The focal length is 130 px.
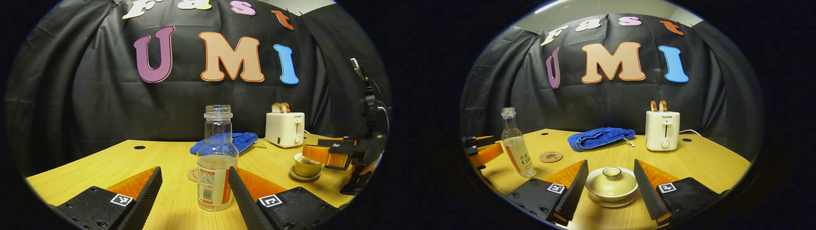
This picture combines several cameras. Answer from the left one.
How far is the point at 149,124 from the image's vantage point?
0.607 meters

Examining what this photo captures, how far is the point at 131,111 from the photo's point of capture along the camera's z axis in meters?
0.588

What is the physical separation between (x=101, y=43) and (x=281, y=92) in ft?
3.573

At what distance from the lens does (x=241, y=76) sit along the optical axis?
600 mm

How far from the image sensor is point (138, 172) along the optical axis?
29.1 cm

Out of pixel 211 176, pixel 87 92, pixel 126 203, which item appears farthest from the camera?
pixel 87 92

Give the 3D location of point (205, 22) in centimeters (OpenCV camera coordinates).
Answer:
(2.2, -59.1, 56.5)

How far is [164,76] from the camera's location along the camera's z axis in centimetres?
57.6

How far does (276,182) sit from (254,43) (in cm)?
73.8

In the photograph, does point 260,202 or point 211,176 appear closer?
point 260,202

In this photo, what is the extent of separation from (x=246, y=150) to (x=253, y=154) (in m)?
0.050

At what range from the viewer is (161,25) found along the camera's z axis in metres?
0.554

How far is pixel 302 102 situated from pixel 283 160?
497mm

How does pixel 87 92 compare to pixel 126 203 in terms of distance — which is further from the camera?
pixel 87 92

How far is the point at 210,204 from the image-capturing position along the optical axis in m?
0.159

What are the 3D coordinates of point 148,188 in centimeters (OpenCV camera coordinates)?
(-4.9, 7.6, 9.4)

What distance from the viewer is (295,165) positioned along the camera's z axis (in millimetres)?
218

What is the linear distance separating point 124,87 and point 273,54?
0.852 m

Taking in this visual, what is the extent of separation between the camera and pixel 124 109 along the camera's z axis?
1.911 feet

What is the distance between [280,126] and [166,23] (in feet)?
2.739

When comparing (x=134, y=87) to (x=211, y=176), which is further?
(x=134, y=87)

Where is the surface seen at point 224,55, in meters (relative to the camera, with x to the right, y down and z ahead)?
(0.106, -0.332, 0.587)

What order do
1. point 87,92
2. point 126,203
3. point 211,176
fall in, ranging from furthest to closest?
point 87,92 → point 211,176 → point 126,203
